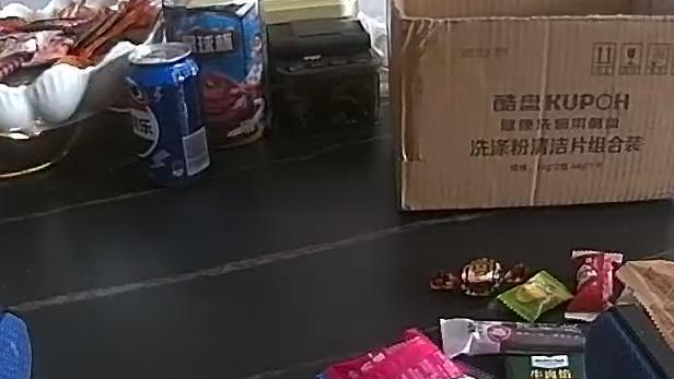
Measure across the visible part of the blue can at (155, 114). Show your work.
Actual size: about 5.9 cm
Opposite edges: (131, 118), (200, 109)
Size in pixels = sqrt((200 - 131)^2 + (118 - 109)^2) = 70 px
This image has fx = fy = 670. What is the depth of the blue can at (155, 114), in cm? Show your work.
Depth = focal length * actual size / size in pixels = 670 * 5.9 / 70 = 56.5 cm
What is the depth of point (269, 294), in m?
0.436
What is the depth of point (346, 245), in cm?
48.3
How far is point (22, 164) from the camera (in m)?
0.629
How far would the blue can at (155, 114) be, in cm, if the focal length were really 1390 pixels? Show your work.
Depth = focal length * actual size / size in pixels = 1390 * 5.9 / 70 = 117.2 cm
